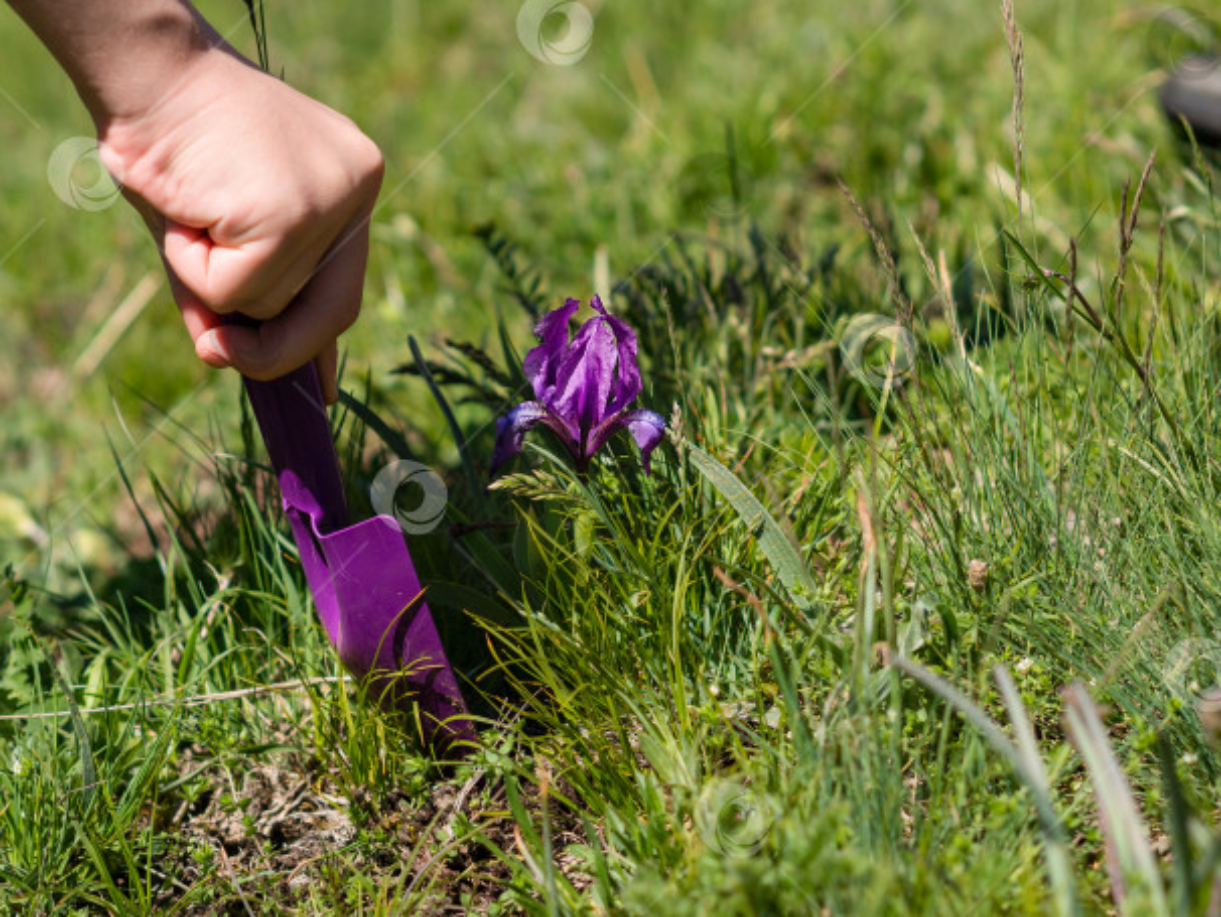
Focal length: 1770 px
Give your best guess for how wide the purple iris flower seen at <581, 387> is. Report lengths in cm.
My estimate is 4.5 cm.
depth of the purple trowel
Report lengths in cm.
About 48.2 cm from the camera.
